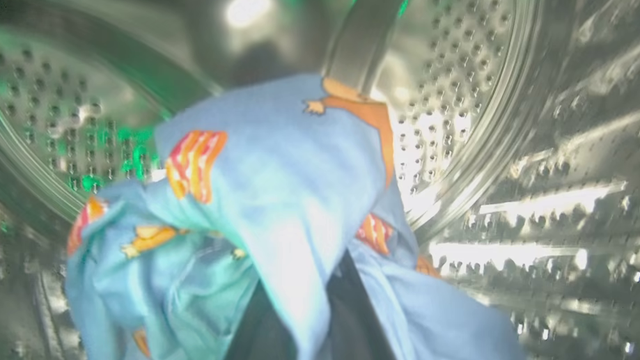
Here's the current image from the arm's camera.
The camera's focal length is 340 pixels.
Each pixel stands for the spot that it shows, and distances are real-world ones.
A straight line from pixel x=519, y=175 to pixel x=554, y=178 would be 3.0 centimetres long.
Between pixel x=514, y=135 and pixel x=619, y=291, the greater distance from the camera belongs to pixel x=514, y=135.
The nearer to the camera, of pixel x=599, y=248 and pixel x=519, y=175, is pixel x=599, y=248.
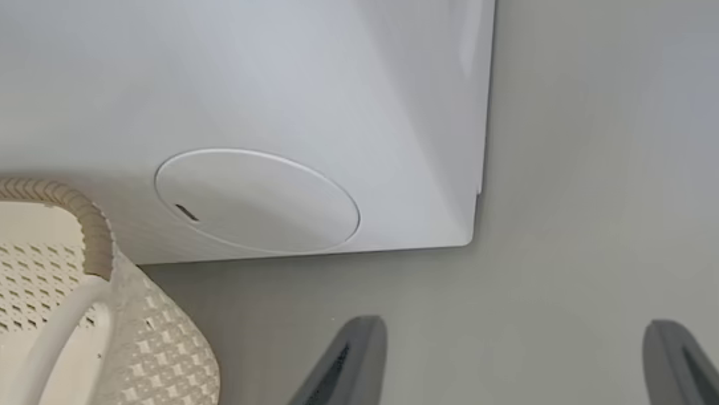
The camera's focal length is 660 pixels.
A straight line from pixel x=622, y=352 to pixel x=70, y=56 would be 29.2 centimetres long.
Between pixel x=498, y=0 and pixel x=70, y=56, the greater distance from the camera belongs to pixel x=498, y=0.
The nearer to the camera, of pixel x=177, y=381 and pixel x=341, y=81, is pixel x=341, y=81.
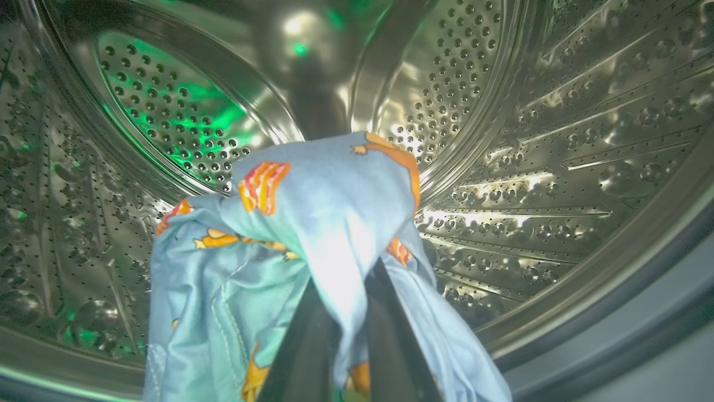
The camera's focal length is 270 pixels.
A straight line from pixel x=559, y=383 to pixel x=628, y=379 would be 2.5 centimetres long.
Between pixel x=628, y=379 and pixel x=567, y=320, the greater distance from the camera belongs to pixel x=567, y=320.
